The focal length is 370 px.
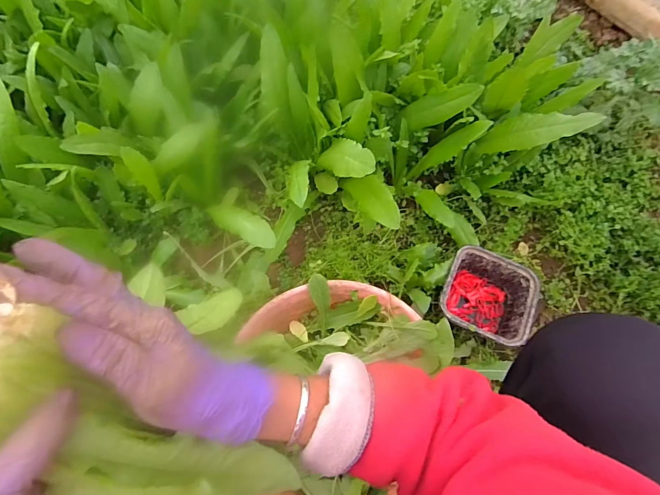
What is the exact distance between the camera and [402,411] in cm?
28.0

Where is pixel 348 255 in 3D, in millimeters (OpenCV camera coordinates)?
(38, 17, 761)

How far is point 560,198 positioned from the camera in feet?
2.476

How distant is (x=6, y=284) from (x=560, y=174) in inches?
35.51

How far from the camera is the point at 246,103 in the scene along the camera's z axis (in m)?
0.756

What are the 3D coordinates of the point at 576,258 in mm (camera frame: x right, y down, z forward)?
(512, 24, 766)

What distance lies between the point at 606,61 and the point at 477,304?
19.83 inches

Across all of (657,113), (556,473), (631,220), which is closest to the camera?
(556,473)

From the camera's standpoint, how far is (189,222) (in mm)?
747

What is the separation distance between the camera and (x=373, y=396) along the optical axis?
28.0cm

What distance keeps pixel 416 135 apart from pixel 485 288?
1.134 ft

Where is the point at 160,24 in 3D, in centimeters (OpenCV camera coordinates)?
(-35.2, -46.3, 80.1)

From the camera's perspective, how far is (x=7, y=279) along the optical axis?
205mm

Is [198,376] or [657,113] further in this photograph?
[657,113]

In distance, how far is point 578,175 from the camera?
78.8 cm

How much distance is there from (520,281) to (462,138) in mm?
305

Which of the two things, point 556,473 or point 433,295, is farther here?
point 433,295

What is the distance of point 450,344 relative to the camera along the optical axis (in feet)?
1.997

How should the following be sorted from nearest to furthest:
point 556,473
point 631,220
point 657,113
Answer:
point 556,473, point 657,113, point 631,220

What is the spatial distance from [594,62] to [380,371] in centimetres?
75.4

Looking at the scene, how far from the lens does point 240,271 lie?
2.572 feet

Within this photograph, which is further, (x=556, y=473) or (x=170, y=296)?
(x=170, y=296)

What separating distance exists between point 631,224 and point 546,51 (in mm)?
397
